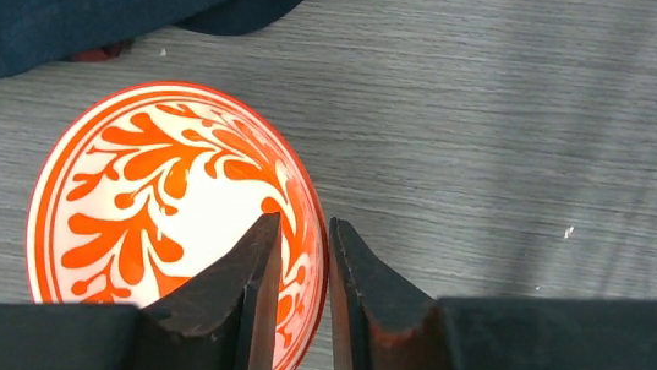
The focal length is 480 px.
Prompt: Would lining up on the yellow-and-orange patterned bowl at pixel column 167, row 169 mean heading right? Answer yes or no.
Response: no

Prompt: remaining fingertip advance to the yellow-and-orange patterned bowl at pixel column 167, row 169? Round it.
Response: Looks like 2 centimeters.

